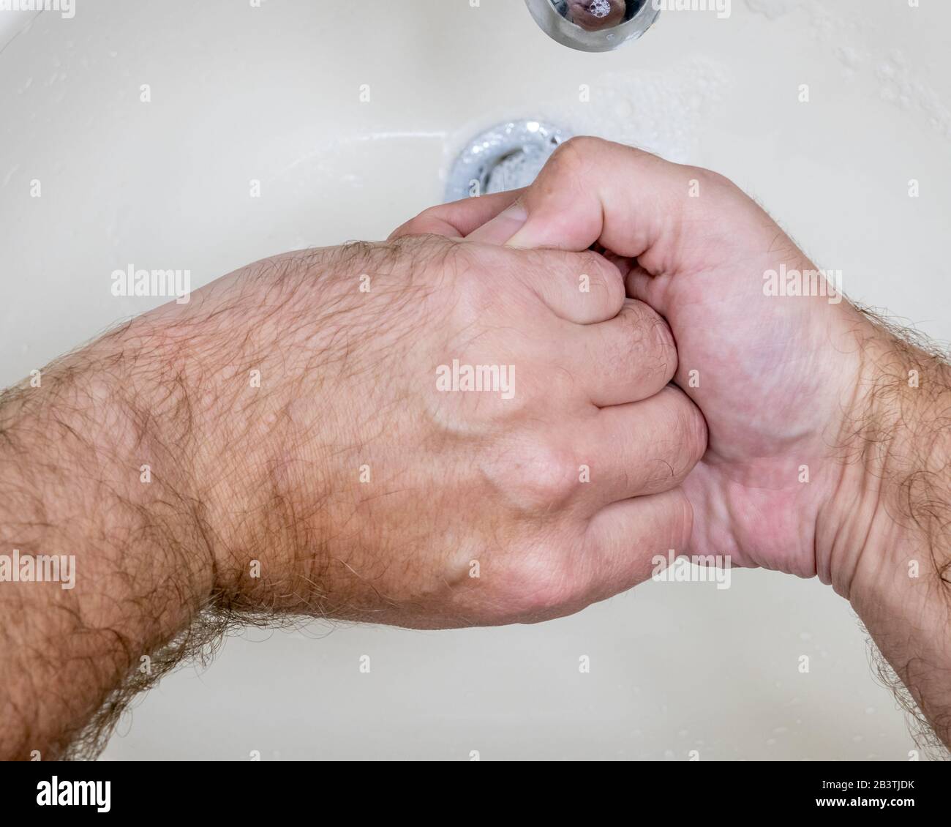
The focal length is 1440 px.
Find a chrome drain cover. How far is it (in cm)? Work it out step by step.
Pixel: (503, 158)
Endpoints: (446, 189), (565, 129)
Size in the image = √((565 − 446)² + (189 − 129)²) = 133 px
True size ≈ 5.0 cm
Depth = focal length × true size ÷ size in the image = 1440 × 5.0 ÷ 133 = 54.1 cm
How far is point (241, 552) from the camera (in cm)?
40.1
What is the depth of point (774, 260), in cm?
44.2
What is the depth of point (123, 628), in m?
0.375
